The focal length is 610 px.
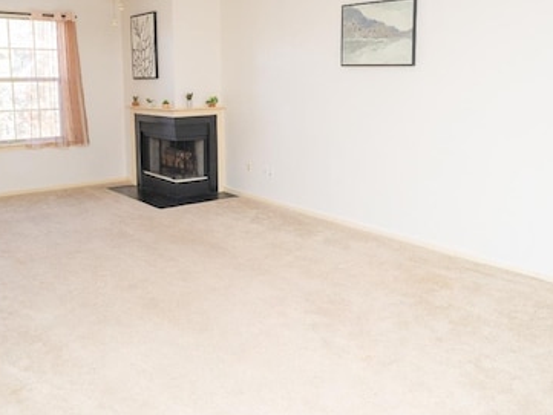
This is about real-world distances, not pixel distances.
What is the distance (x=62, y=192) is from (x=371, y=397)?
5.53 metres

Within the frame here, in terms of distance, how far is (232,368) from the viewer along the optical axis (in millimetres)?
2945

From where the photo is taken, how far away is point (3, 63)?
6.81 meters

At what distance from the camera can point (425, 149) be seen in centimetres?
482

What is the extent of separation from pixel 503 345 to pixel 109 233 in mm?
3516

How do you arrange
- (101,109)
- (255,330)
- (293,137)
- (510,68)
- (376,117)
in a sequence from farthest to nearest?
(101,109) > (293,137) > (376,117) > (510,68) > (255,330)

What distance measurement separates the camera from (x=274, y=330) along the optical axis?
3.36m

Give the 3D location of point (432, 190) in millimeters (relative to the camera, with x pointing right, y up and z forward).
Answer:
(1253, 136, 4817)

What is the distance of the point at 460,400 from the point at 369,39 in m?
3.36

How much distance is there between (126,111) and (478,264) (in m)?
5.03

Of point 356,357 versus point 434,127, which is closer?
point 356,357

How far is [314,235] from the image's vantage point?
17.4ft

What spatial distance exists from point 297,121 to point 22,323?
3420 millimetres

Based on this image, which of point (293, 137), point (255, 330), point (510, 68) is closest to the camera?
point (255, 330)

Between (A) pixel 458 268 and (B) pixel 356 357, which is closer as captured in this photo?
(B) pixel 356 357

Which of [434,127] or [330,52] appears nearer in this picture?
[434,127]

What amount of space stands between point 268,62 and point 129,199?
2164 millimetres

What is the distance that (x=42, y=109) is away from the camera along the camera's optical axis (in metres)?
7.13

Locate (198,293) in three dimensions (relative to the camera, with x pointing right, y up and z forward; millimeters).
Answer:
(-497, -548, 3938)

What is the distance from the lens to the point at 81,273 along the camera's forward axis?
14.3ft

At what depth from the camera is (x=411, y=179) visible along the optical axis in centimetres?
498

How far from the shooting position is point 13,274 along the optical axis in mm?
4336

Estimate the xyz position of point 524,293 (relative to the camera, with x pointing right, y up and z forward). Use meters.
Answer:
(1.60, -0.55, 3.86)
